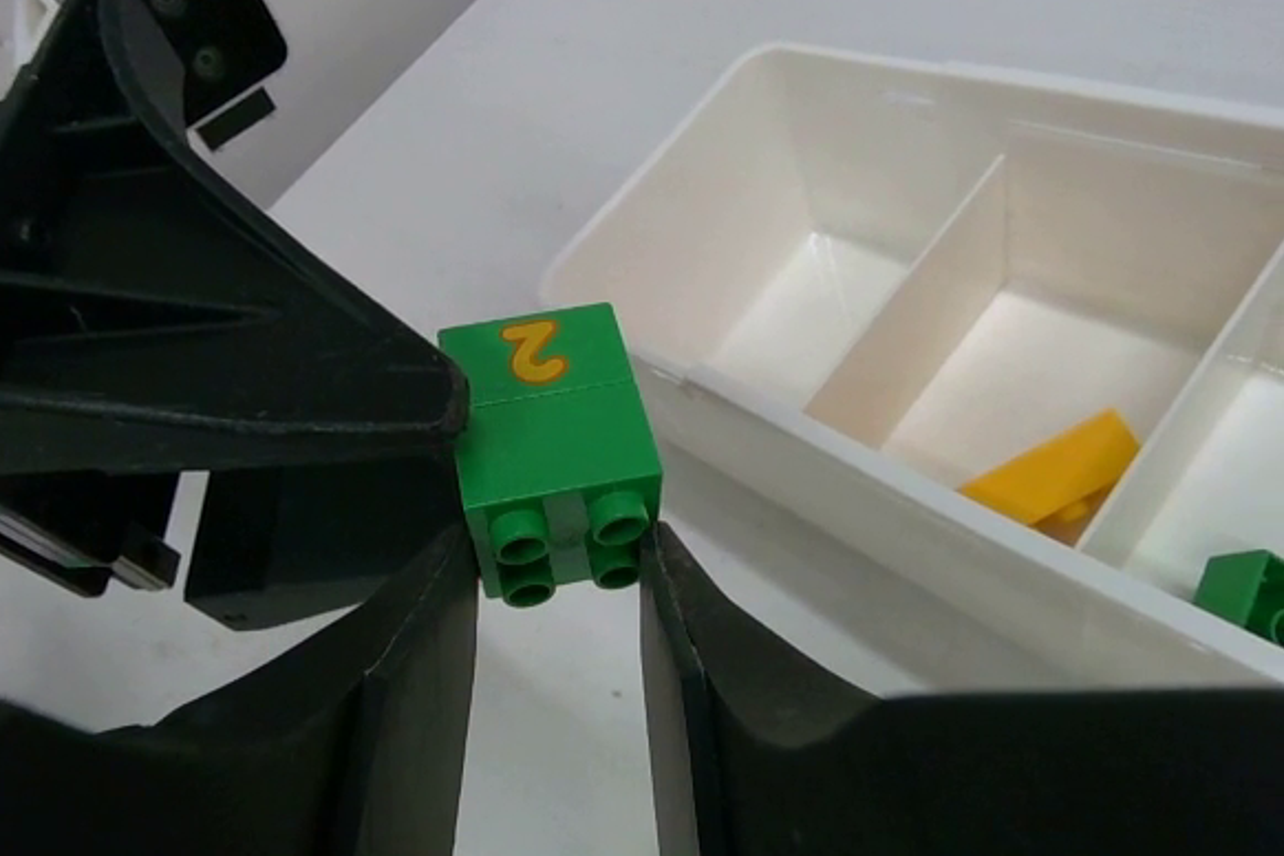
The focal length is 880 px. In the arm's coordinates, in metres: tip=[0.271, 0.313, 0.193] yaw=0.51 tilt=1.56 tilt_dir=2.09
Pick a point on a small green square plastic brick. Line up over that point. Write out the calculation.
Small green square plastic brick: at (559, 464)
Spot straight below the gripper: (560, 544)
Gap right in the image ≈ 0.008 m
Gap up in the image ≈ 0.002 m
Image right, in the arm's axes = (cos(yaw), sin(yaw)) = (cos(0.51), sin(0.51)) = (0.873, 0.488)
Image up, in the arm's axes = (-sin(yaw), cos(yaw)) = (-0.488, 0.873)
Move = gap right × image right + gap up × image up = 0.008 × (0.873, 0.488) + 0.002 × (-0.488, 0.873) = (0.006, 0.006) m
New position = tip + move = (0.271, 0.313) + (0.006, 0.006) = (0.277, 0.319) m
Length of the move = √(0.006² + 0.006²) = 0.008 m
Lined up before moving (within 0.02 m)? 0.008 < 0.02, so yes
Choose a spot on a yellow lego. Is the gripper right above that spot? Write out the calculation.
Yellow lego: at (1055, 482)
Spot straight below the gripper: (560, 544)
Gap right in the image ≈ 0.098 m
Gap up in the image ≈ 0.069 m
Image right, in the arm's axes = (cos(yaw), sin(yaw)) = (cos(0.51), sin(0.51)) = (0.873, 0.488)
Image up, in the arm's axes = (-sin(yaw), cos(yaw)) = (-0.488, 0.873)
Move = gap right × image right + gap up × image up = 0.098 × (0.873, 0.488) + 0.069 × (-0.488, 0.873) = (0.052, 0.108) m
New position = tip + move = (0.271, 0.313) + (0.052, 0.108) = (0.323, 0.421) m
Length of the move = √(0.052² + 0.108²) = 0.120 m
Lined up (within 0.02 m)? 0.120 ≥ 0.02, so no
